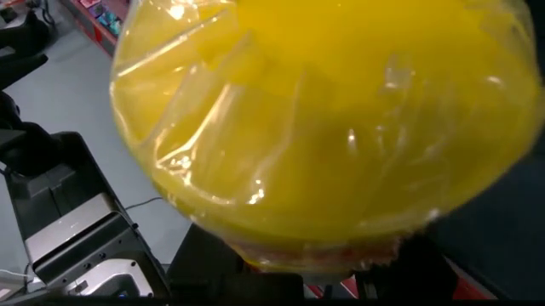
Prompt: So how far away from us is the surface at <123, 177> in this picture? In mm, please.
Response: The depth is 1392 millimeters.

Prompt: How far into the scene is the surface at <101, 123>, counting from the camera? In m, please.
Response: 1.578 meters.

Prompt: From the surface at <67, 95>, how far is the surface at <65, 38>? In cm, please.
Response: Roughly 62.7 centimeters in a straight line.

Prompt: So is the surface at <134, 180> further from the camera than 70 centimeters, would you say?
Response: yes

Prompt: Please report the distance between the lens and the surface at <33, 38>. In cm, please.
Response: Looks like 206.0 centimeters.

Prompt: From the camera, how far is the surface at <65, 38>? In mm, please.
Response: Around 2061 millimeters.

